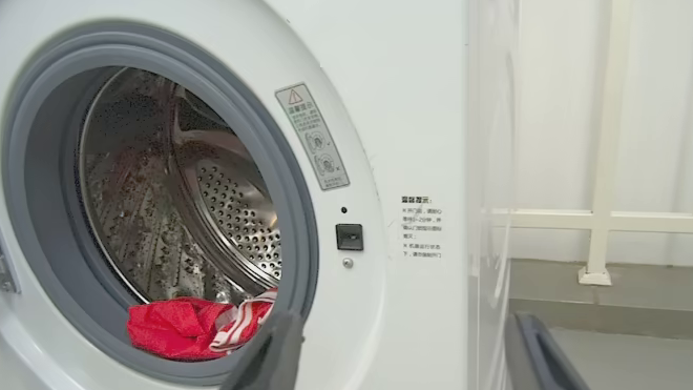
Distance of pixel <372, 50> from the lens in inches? 14
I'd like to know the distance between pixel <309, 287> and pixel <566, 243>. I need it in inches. 43
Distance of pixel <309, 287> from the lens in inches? 18
